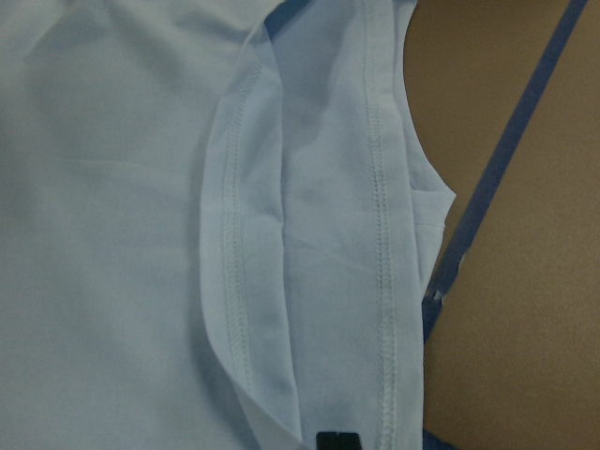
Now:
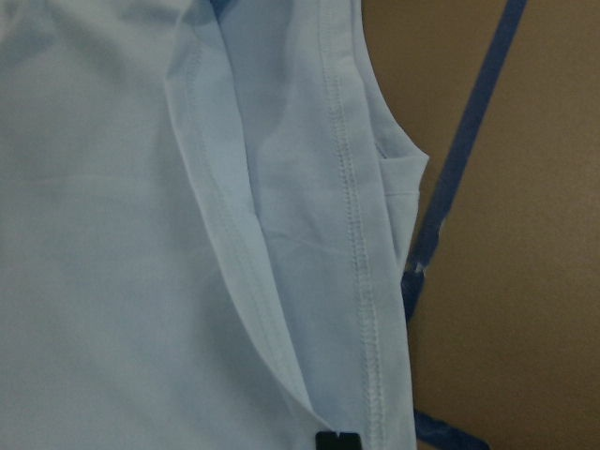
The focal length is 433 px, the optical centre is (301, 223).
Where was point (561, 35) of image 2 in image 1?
[580, 108]
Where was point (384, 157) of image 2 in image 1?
[414, 188]
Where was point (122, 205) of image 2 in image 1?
[156, 195]
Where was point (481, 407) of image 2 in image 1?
[486, 433]
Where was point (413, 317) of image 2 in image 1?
[429, 340]
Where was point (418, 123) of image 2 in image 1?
[448, 164]
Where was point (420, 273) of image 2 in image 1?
[438, 300]
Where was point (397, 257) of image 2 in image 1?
[421, 281]
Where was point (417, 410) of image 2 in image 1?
[426, 429]
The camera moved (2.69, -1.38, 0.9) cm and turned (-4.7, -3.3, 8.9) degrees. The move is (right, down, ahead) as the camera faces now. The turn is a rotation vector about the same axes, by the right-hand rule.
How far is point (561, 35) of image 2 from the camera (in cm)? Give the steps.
Match in image 1: (580, 108)
Lens distortion: small
With the camera's turn undone = (580, 108) rotated by (4.7, 3.3, -8.9) degrees = (600, 16)
Parallax in x = 600 - 561 = 39 px
Pixels from centre = 600 - 301 = 299 px
Depth = (focal length * move right - pixels from centre * move ahead) / parallax = (433 * 2.69 - 299 * 0.9) / 39 = (1164.77 - 269.1) / 39 = 895.67 / 39 = 23.0 cm
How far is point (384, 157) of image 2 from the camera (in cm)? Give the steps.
Match in image 1: (414, 188)
Lens distortion: small
With the camera's turn undone = (414, 188) rotated by (4.7, 3.3, -8.9) degrees = (433, 132)
Parallax in x = 433 - 384 = 49 px
Pixels from centre = 433 - 301 = 132 px
Depth = (focal length * move right - pixels from centre * move ahead) / parallax = (433 * 2.69 - 132 * 0.9) / 49 = (1164.77 - 118.8) / 49 = 1045.97 / 49 = 21.3 cm
